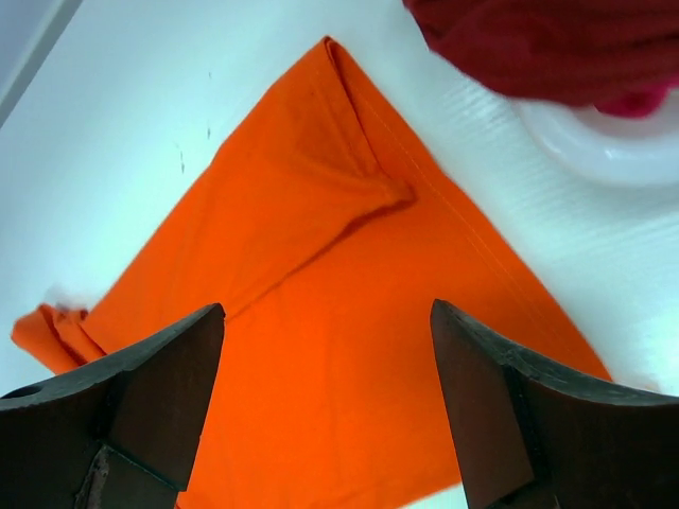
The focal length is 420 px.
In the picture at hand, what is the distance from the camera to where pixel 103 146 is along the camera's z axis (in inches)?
16.45

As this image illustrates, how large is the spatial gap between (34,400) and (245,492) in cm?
40.7

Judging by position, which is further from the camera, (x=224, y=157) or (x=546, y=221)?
(x=224, y=157)

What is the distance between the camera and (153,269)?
1.347 ft

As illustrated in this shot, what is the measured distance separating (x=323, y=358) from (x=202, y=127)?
0.218 meters

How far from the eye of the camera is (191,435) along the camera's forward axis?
117 mm

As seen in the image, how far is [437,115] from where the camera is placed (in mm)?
261

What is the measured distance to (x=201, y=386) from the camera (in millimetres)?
124

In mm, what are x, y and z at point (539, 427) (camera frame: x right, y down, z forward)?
(33, 28, 69)

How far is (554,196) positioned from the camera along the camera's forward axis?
240mm

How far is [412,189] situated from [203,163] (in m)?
0.191

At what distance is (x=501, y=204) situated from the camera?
25.4cm

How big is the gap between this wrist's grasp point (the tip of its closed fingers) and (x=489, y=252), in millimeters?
148

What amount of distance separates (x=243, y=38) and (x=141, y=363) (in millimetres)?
297

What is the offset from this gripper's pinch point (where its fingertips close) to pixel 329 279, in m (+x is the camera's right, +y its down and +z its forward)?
(-0.004, -0.003, 0.167)

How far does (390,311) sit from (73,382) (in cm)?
23.6

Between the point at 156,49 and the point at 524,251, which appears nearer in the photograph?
the point at 524,251

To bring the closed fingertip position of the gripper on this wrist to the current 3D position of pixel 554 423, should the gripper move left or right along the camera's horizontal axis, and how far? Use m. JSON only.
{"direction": "right", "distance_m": 0.038}

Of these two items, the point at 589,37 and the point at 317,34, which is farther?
the point at 317,34

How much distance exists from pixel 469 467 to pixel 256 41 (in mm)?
313

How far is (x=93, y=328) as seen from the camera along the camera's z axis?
1.540 feet

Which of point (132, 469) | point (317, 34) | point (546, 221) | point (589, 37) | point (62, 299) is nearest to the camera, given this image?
point (132, 469)

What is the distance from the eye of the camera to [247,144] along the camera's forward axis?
33.1cm

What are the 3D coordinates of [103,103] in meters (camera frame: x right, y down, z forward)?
(-0.233, -0.151, 0.406)

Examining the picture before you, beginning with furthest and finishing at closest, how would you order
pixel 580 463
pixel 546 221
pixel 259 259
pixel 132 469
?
pixel 259 259 > pixel 546 221 > pixel 132 469 > pixel 580 463

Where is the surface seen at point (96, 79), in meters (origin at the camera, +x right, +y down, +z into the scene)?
(-0.239, -0.174, 0.404)

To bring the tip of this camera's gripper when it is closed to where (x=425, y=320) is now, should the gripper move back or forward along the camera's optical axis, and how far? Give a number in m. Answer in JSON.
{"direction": "forward", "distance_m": 0.139}
